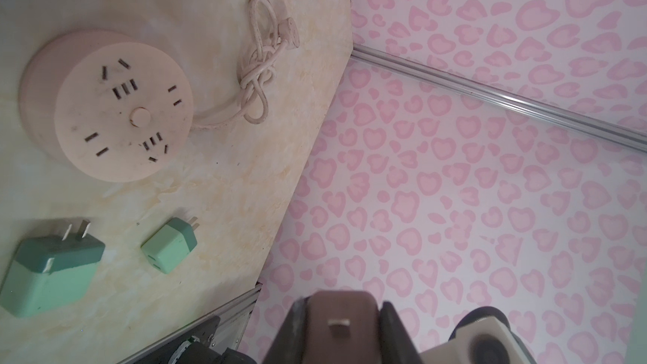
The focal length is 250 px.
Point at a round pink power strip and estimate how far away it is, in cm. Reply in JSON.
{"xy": [119, 112], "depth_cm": 17.6}
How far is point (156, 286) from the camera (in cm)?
31.1
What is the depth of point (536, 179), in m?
0.700
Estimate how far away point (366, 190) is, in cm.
73.4
